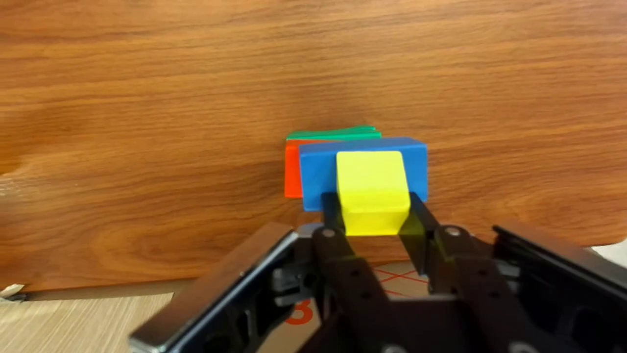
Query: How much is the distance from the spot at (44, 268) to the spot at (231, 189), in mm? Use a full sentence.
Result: Measured in 3D, the distance from the spot at (44, 268) to the spot at (231, 189) is 181 mm.
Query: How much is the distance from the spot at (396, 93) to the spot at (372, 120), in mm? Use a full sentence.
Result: Measured in 3D, the distance from the spot at (396, 93) to the spot at (372, 120) is 28 mm.
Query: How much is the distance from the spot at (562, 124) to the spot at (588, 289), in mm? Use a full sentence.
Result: Measured in 3D, the distance from the spot at (562, 124) to the spot at (588, 289) is 246 mm.
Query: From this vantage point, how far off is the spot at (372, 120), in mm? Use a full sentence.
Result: The spot at (372, 120) appears at a camera distance of 290 mm.
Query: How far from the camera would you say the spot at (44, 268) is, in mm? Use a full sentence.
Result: Relative to the camera, the spot at (44, 268) sits at a depth of 316 mm.
